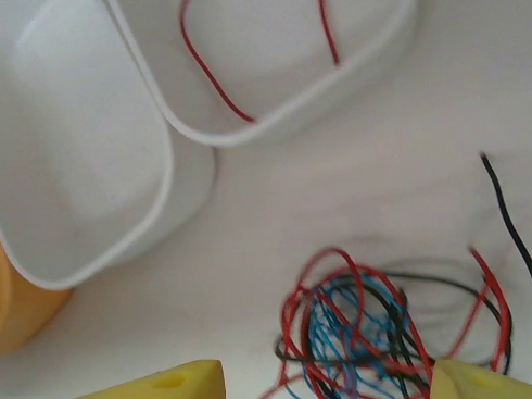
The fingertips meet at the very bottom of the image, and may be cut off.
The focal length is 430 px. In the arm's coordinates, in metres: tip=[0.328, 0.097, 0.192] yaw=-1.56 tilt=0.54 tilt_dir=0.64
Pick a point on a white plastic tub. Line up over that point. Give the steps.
White plastic tub: at (253, 17)
Going straight down, the gripper lands at: (425, 275)
Offset right in the image ≈ -0.114 m
Offset up in the image ≈ 0.170 m
Image right, in the arm's axes = (cos(yaw), sin(yaw)) = (cos(-1.56), sin(-1.56)) = (0.011, -1.000)
Image up, in the arm's axes = (-sin(yaw), cos(yaw)) = (1.000, 0.011)
Move = offset right × image right + offset up × image up = -0.114 × (0.011, -1.000) + 0.170 × (1.000, 0.011) = (0.169, 0.116) m
New position = tip + move = (0.328, 0.097) + (0.169, 0.116) = (0.497, 0.213) m
Length of the move = √(0.169² + 0.116²) = 0.205 m
Lined up before the move (within 0.02 m)? 0.205 ≥ 0.02, so no
